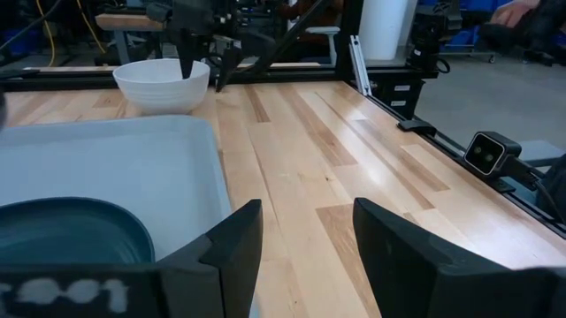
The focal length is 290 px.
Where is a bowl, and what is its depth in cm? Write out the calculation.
Location: (154, 87)
Edges: (120, 87), (207, 85)
Span in pixels = sqrt((207 - 120)^2 + (87 - 85)^2) = 87 px
True span ≈ 13.1 cm
Depth = focal length * true span / span in pixels = 290 * 13.1 / 87 = 43.7 cm
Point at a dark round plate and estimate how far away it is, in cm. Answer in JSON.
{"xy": [57, 230], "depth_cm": 24.0}
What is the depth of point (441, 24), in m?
0.706
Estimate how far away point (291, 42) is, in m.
0.653
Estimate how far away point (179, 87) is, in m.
0.449
